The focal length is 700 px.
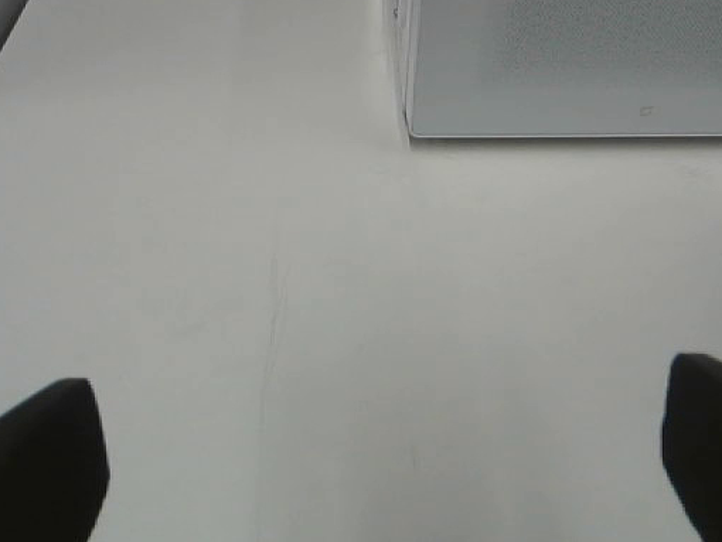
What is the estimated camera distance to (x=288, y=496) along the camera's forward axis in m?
0.362

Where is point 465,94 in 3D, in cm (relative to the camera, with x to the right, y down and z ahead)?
(7.3, -12.5, 48.6)

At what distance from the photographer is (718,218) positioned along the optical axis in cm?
48.0

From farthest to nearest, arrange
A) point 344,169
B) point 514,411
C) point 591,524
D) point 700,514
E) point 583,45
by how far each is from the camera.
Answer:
point 344,169 → point 583,45 → point 514,411 → point 591,524 → point 700,514

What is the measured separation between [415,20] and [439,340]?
0.209 m

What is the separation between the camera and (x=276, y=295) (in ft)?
1.450

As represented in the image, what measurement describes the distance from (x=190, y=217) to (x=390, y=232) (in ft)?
0.452

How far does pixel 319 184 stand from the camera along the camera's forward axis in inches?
19.85

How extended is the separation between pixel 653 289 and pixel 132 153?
1.243 feet

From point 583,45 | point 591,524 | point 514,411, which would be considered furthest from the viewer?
point 583,45

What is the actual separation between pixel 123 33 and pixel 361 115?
0.238 meters

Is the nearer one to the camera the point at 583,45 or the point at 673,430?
the point at 673,430

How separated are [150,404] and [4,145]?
10.31 inches

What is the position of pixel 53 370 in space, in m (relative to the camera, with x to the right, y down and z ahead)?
(-0.175, 0.056, 0.410)

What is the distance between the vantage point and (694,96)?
1.617 ft

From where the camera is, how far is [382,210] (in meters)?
0.488

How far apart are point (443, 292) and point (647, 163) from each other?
20.1 centimetres

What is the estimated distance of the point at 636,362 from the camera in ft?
1.344

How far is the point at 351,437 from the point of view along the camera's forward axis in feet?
1.253

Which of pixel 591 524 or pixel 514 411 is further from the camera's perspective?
pixel 514 411

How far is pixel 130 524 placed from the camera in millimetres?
355

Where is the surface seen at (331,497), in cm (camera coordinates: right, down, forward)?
(-1.4, 11.5, 36.1)

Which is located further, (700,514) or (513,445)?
(513,445)
